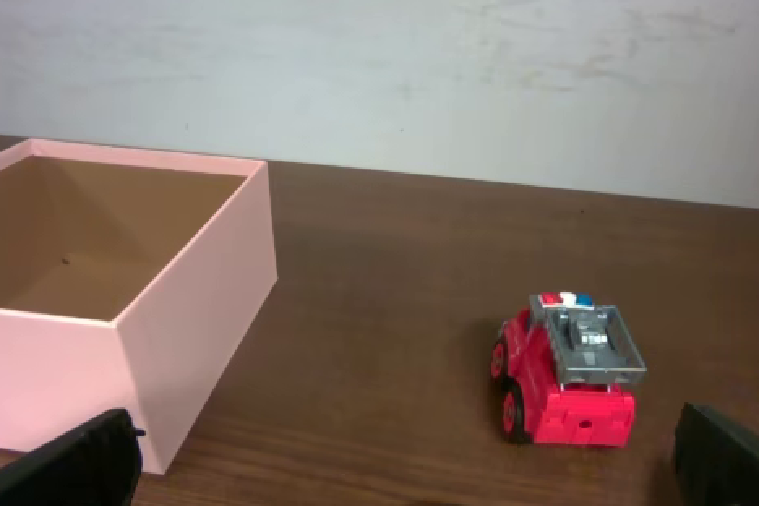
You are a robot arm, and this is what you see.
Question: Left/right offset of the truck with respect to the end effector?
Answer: My estimate is 8 centimetres to the right.

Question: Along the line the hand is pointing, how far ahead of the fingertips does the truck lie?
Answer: Something like 14 centimetres.

